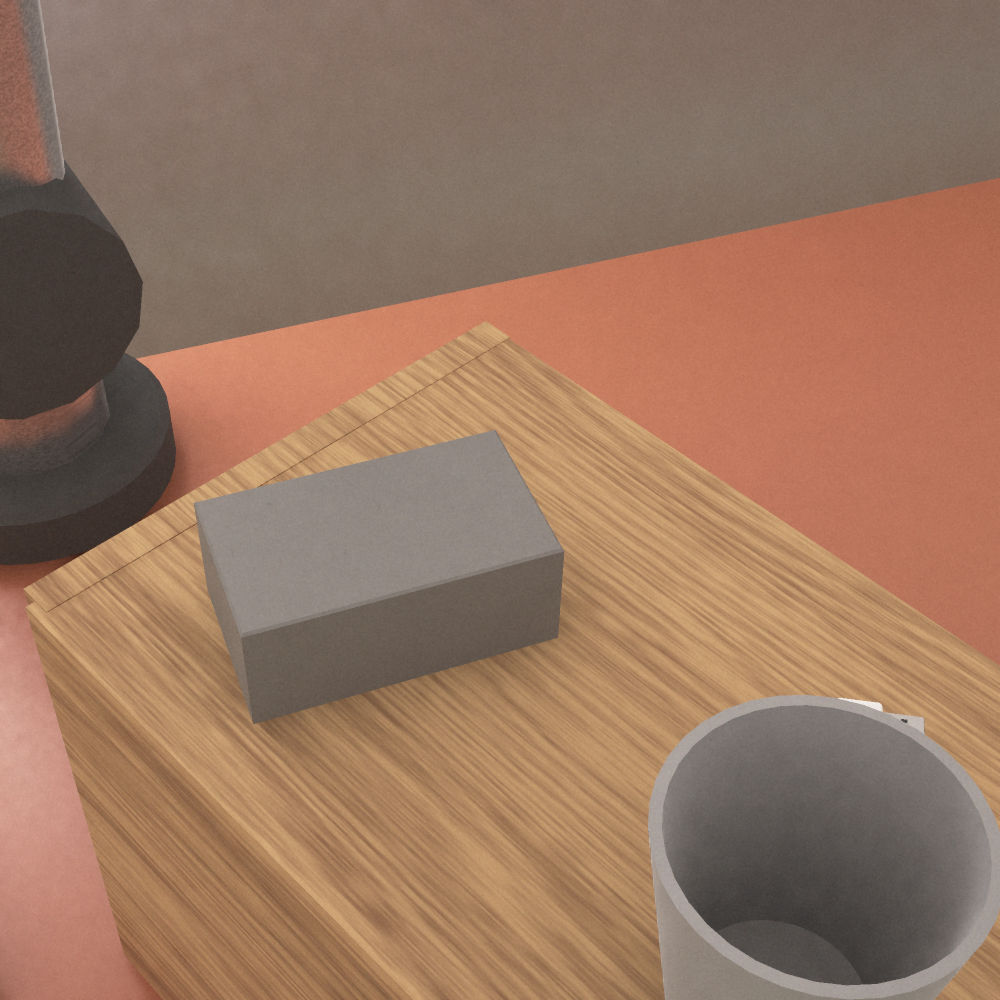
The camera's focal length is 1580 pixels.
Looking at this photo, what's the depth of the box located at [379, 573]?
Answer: 440mm
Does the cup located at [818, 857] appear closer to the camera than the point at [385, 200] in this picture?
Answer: Yes
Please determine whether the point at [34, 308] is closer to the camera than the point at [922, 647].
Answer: No
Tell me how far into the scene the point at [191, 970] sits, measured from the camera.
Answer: 554mm
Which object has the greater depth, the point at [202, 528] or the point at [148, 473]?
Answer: The point at [148, 473]
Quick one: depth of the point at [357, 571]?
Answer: 441mm
